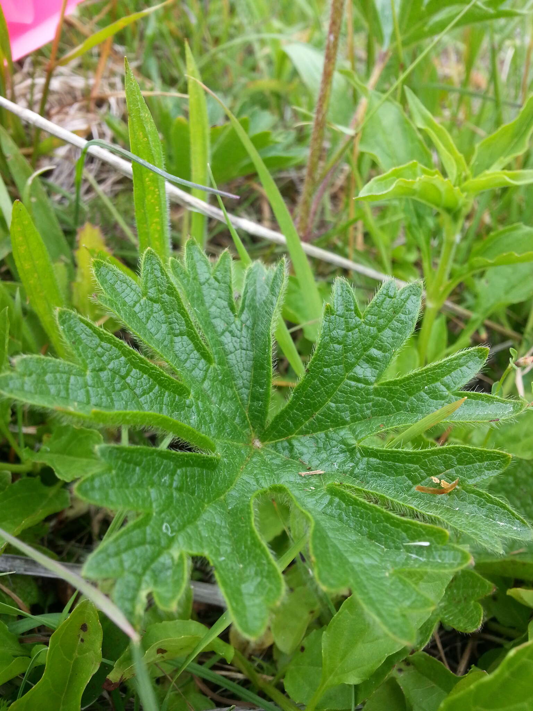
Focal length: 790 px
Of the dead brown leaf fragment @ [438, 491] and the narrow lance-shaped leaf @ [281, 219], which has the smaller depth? dead brown leaf fragment
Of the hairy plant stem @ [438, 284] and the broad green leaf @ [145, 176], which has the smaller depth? broad green leaf
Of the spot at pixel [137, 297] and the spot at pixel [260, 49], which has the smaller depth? spot at pixel [137, 297]
